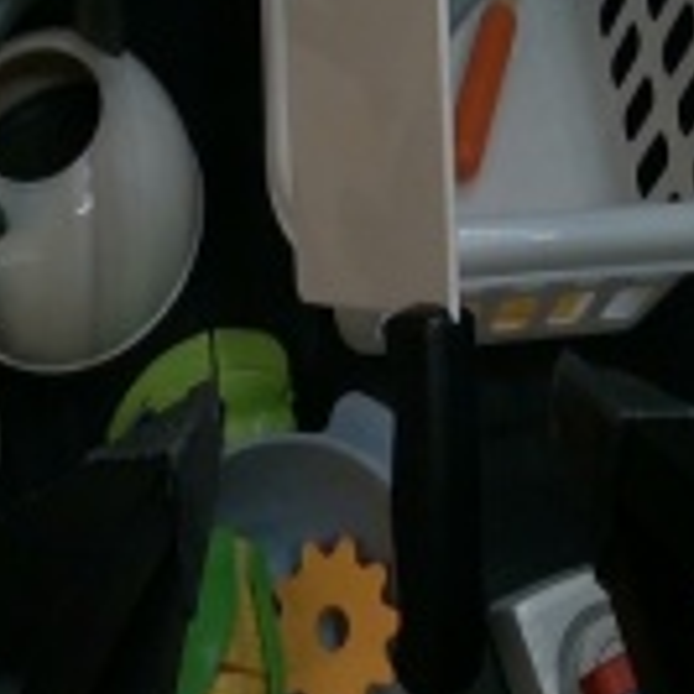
Pixel (587, 232) sits deeper in the scene than pixel (49, 545), by 18.7 cm.
The z-distance from the camera to pixel (112, 503) is 10.2 cm.
From where the picture was taken, pixel (23, 487) is about 34.4 cm away.
Comparing pixel (503, 425) with pixel (581, 112), the nearer to the camera is pixel (503, 425).
The real-world distance between pixel (487, 91) and pixel (23, 487) is approximately 26.5 cm.
The camera's distance to pixel (487, 91) comes out to 42.3 cm.
